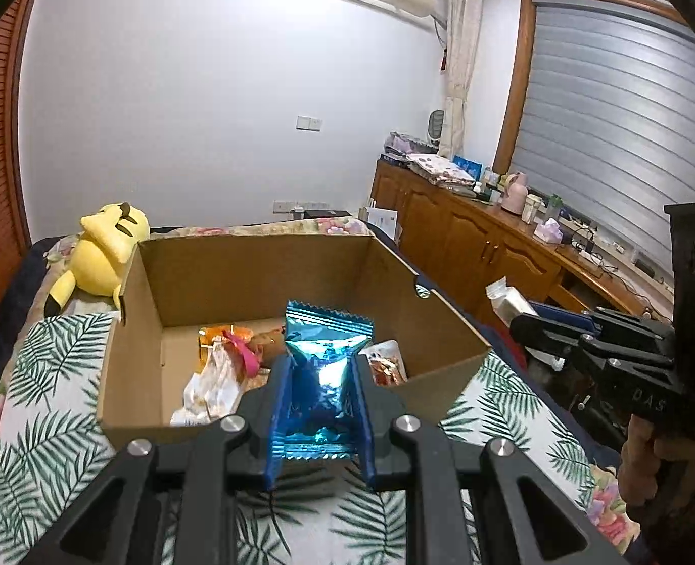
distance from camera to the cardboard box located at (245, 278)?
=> Roughly 371 millimeters
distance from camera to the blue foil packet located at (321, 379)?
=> Roughly 114 millimeters
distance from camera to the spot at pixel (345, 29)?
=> Roughly 1560 millimeters
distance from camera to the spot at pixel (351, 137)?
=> Roughly 2058 millimeters
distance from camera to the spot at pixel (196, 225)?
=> Roughly 1885 millimeters
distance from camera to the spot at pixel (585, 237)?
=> Roughly 1293 millimeters
